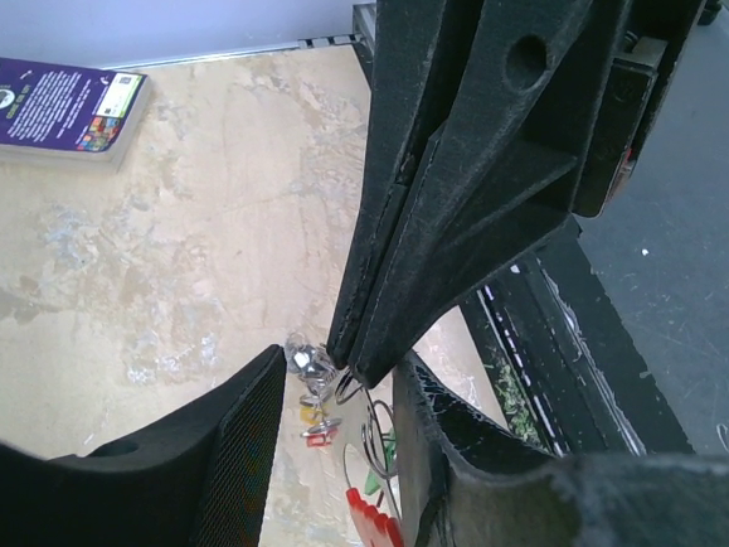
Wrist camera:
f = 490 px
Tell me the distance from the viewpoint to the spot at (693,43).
67.6 centimetres
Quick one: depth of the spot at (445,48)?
10.1 centimetres
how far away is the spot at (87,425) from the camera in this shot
37.8 centimetres
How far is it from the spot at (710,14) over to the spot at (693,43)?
5.8 centimetres
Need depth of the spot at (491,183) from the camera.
12.5 centimetres
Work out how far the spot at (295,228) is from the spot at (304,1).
33.2 centimetres
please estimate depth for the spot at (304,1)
62.2 centimetres
